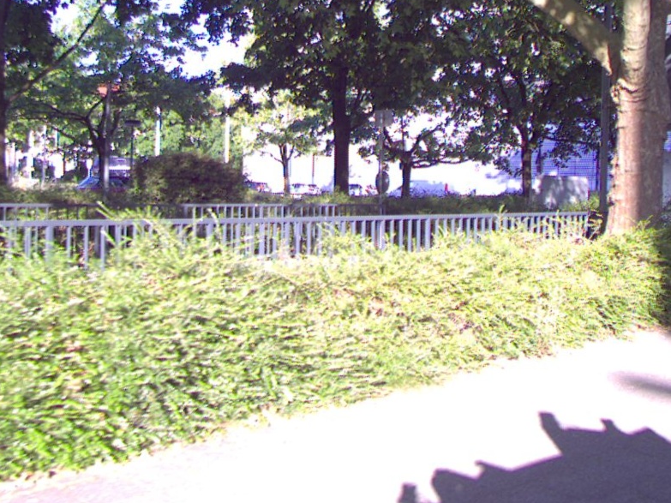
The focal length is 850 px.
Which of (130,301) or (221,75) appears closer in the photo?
(130,301)

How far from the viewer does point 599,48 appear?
1009cm

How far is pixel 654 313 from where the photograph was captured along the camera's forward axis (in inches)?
333

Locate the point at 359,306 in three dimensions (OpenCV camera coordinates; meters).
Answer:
(0.16, 0.38, 6.29)

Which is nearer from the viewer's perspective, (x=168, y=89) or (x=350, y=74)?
(x=350, y=74)

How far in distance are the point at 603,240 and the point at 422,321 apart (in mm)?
3227

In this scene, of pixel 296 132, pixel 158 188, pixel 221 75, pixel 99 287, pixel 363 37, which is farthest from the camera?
pixel 296 132

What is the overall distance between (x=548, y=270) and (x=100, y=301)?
13.8 feet

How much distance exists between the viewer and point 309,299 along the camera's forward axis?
6340 mm

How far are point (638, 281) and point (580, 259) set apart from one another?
2.08 feet

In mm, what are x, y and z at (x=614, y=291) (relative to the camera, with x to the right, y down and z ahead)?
(2469, 333, 7926)

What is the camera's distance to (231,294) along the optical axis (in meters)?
4.90

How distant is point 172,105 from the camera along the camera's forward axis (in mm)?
28172

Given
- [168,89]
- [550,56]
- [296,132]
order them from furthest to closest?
[296,132]
[168,89]
[550,56]

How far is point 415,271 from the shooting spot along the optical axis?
639 cm

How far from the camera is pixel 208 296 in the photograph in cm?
499

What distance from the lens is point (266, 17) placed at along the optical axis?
1755 centimetres

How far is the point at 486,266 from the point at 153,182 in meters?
7.58

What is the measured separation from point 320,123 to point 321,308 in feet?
109

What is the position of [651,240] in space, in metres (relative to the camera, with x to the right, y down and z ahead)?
(3.11, -0.12, 8.80)

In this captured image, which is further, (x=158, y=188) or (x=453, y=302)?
(x=158, y=188)

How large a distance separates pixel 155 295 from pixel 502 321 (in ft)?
9.81

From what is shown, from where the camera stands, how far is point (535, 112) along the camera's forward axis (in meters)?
27.2
